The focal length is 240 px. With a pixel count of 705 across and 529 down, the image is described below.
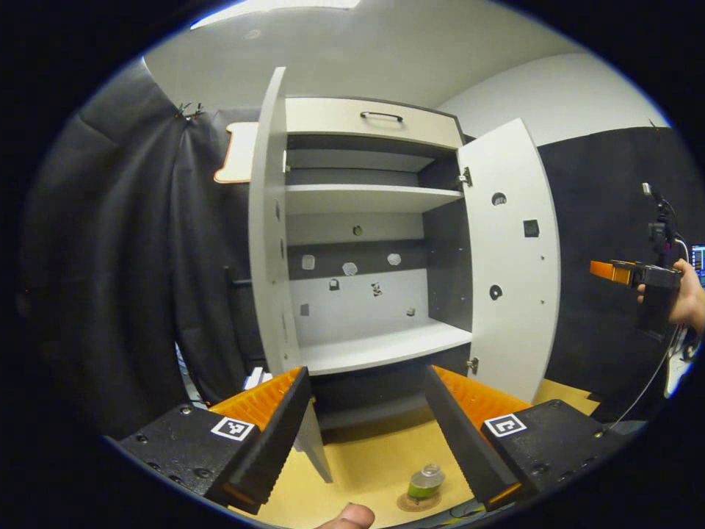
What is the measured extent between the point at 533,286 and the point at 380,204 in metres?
0.477

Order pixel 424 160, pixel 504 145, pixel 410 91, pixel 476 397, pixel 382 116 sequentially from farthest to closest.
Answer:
pixel 410 91, pixel 424 160, pixel 382 116, pixel 504 145, pixel 476 397

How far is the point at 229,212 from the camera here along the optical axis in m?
0.735

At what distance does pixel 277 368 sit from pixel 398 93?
99.24 inches

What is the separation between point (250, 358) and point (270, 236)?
2.428 feet

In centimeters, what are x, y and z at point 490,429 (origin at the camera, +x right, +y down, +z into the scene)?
(5.0, 7.0, 5.5)

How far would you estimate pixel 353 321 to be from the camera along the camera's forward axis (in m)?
0.745

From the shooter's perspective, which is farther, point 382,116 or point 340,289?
point 340,289

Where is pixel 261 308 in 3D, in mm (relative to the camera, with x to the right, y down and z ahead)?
(-87, 47, 206)

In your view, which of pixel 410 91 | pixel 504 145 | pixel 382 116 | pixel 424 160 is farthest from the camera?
pixel 410 91

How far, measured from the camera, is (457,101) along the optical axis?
5.703 ft

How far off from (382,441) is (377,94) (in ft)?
8.943

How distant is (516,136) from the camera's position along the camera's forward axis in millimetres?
348

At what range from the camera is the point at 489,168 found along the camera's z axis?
457 millimetres

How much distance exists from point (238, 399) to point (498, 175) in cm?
61.0

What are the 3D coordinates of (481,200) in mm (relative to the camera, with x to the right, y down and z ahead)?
(318, -182, 502)

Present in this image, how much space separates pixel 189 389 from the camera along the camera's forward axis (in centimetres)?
62.4

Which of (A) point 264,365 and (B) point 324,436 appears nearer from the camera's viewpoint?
(B) point 324,436

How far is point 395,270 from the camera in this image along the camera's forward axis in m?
0.785

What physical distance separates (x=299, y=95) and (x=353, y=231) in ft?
1.679

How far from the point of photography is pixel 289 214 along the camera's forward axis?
2.302 ft

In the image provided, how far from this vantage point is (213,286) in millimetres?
725
